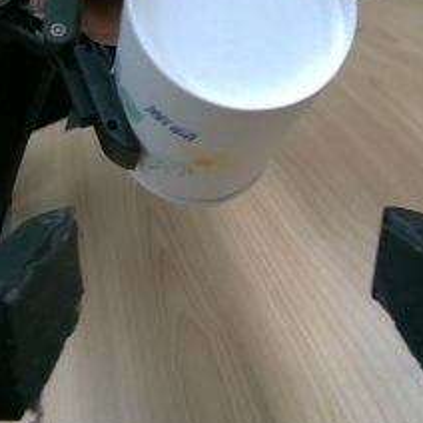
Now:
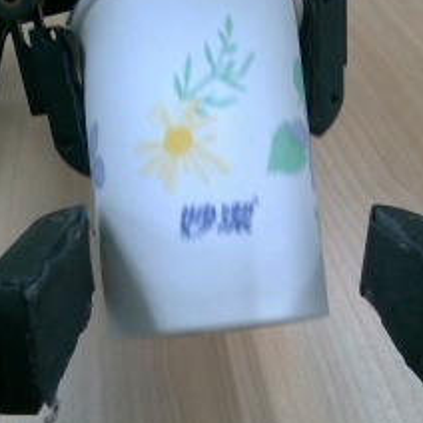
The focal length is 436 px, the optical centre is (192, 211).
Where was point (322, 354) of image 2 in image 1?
[310, 372]
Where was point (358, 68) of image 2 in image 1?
[312, 128]
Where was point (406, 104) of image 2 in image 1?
[354, 152]
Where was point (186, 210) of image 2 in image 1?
moved
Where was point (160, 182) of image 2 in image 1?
moved
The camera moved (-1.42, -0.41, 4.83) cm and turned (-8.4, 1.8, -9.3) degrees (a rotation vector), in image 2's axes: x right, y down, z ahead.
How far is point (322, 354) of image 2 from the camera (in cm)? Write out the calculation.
Match in image 1: (310, 372)
Lens distortion: small
With the camera's turn undone = (310, 372) rotated by (8.4, -1.8, 9.3) degrees = (270, 317)
Shift in x = 270 - 322 = -52 px
Pixels from centre = 270 - 192 = 78 px
Depth = (focal length * move right - pixels from centre * move ahead) / shift = (436 * (-1.42) - 78 * 4.83) / (-52) = (-619.12 - 376.74) / (-52) = -995.86 / (-52) = 19.2 cm
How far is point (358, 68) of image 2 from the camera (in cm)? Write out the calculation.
Match in image 1: (312, 128)
Lens distortion: small
With the camera's turn undone = (312, 128) rotated by (8.4, -1.8, 9.3) degrees = (319, 81)
Shift in x = 319 - 358 = -39 px
Pixels from centre = 319 - 192 = 127 px
Depth = (focal length * move right - pixels from centre * move ahead) / shift = (436 * (-1.42) - 127 * 4.83) / (-39) = (-619.12 - 613.41) / (-39) = -1232.53 / (-39) = 31.6 cm
